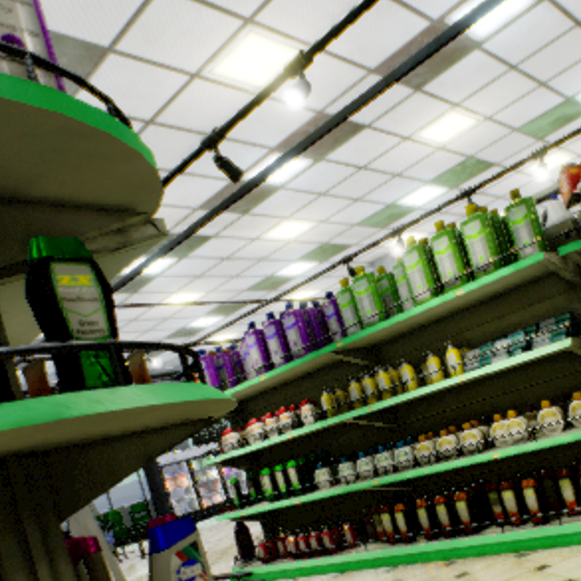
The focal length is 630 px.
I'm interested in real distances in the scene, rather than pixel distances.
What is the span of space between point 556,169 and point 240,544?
9.49 metres

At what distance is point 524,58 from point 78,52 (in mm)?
5068

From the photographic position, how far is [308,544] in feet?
18.8

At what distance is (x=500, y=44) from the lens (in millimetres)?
7708

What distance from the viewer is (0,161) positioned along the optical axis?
1.49 metres

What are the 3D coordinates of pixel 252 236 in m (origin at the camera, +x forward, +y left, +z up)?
(11.76, 0.56, 0.84)

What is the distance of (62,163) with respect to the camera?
1.55m

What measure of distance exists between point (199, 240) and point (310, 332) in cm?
581

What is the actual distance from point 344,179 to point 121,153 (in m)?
8.95

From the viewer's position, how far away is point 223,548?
10.2 metres

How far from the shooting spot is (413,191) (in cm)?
1154

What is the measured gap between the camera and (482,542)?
4262 mm

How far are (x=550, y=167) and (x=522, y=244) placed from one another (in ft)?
28.6

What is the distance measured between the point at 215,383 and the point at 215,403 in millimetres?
5269

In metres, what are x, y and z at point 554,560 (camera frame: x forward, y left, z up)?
(3.61, -1.68, -1.71)

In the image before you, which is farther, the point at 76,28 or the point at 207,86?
the point at 207,86

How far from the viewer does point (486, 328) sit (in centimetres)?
493

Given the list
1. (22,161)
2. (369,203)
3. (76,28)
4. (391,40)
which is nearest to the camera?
(22,161)

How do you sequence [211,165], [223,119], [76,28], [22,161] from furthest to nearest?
[211,165]
[223,119]
[76,28]
[22,161]

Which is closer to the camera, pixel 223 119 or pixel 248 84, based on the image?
pixel 248 84

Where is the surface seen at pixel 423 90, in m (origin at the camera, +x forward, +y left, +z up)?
(8.30, -1.71, 2.41)

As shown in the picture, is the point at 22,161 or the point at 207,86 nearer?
the point at 22,161

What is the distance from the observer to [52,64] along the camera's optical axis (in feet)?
4.82
